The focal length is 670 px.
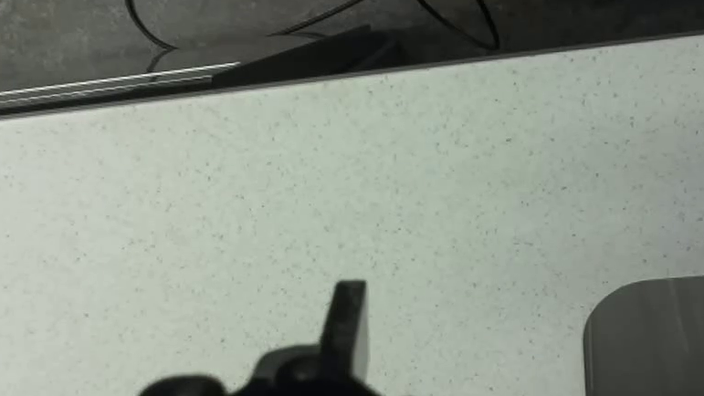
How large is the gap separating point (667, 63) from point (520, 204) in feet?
0.399

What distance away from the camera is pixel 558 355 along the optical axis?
0.450m

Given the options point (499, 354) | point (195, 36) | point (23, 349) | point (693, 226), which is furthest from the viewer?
point (195, 36)

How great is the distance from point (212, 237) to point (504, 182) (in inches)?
8.06

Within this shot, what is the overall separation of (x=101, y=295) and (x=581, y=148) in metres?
0.355

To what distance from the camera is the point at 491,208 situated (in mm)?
429

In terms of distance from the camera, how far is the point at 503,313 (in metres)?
0.449

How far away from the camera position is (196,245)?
480 mm

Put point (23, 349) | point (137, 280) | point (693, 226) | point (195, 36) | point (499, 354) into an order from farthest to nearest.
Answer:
point (195, 36) → point (23, 349) → point (137, 280) → point (499, 354) → point (693, 226)

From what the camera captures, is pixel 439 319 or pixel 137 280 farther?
pixel 137 280

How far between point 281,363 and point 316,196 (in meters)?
0.334

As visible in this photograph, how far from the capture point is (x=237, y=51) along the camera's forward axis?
1379 millimetres

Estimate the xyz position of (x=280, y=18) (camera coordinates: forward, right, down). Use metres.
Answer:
(1.342, -0.137, -0.351)

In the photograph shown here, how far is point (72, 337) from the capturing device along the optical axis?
1.722ft

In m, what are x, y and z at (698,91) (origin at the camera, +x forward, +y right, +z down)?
(0.383, 0.206, -0.063)

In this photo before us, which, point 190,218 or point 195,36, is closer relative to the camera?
point 190,218

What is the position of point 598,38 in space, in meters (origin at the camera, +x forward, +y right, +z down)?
(1.229, 0.463, -0.300)

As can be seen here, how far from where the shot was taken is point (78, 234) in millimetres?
497

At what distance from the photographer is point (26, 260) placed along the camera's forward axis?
512mm

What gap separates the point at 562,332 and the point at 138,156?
312 millimetres

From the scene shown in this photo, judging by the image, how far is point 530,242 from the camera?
1.413ft

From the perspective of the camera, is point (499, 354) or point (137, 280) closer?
point (499, 354)

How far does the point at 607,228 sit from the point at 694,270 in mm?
63
